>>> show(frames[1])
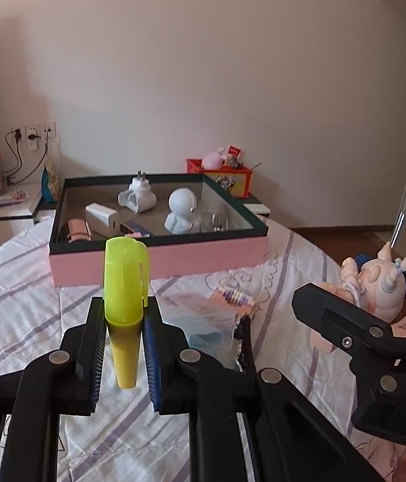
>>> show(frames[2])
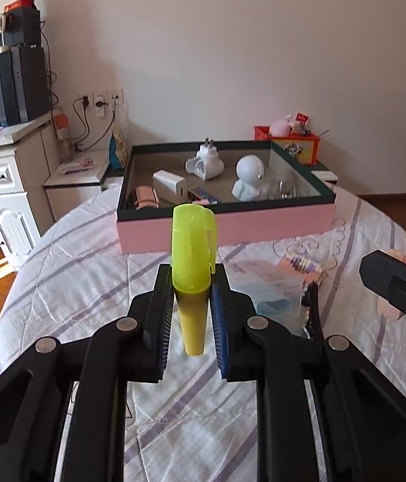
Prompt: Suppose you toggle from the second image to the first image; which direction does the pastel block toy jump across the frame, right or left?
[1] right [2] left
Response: [2]

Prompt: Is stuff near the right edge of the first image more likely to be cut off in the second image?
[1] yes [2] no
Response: [1]

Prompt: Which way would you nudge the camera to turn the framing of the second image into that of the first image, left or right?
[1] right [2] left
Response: [1]

